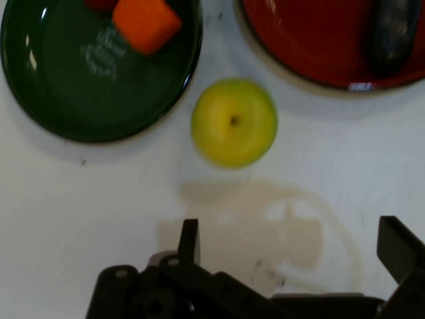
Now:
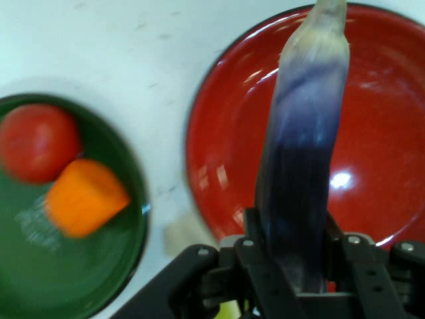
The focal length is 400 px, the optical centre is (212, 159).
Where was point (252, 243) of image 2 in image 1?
on the gripper
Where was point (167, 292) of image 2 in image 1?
on the gripper
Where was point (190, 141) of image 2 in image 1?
out of view
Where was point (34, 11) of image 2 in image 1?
out of view
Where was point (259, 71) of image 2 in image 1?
out of view
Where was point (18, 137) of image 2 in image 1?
out of view
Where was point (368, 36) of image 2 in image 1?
out of view
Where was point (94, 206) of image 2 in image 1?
[156, 13]
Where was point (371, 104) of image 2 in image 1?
out of view
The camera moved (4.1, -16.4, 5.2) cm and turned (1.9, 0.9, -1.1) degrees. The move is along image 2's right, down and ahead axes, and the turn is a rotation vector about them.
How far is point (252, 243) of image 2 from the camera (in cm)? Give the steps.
Match in image 1: it moves with the camera, so can't triangulate
Depth ≈ 13.7 cm
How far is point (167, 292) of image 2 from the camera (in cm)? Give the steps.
Match in image 1: it moves with the camera, so can't triangulate
Depth ≈ 11.1 cm
